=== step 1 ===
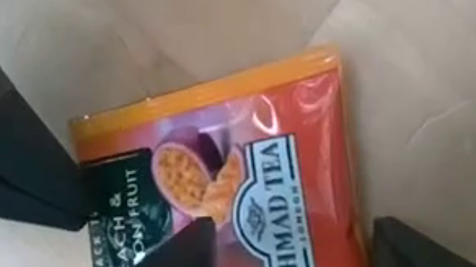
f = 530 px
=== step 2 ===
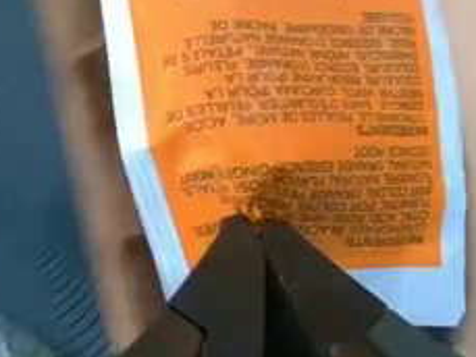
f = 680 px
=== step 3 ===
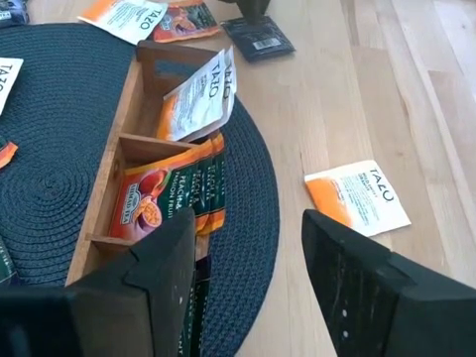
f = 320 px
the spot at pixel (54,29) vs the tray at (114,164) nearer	the tray at (114,164)
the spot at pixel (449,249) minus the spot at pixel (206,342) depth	3 in
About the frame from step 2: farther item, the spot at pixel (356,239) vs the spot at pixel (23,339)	the spot at pixel (23,339)
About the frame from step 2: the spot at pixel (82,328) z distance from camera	11 in
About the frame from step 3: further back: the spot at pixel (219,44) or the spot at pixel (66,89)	the spot at pixel (219,44)
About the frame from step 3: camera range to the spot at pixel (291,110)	13 in
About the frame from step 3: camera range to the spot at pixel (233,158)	11 in
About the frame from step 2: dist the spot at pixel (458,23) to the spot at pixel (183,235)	7 in
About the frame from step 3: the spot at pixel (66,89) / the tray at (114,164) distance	5 in
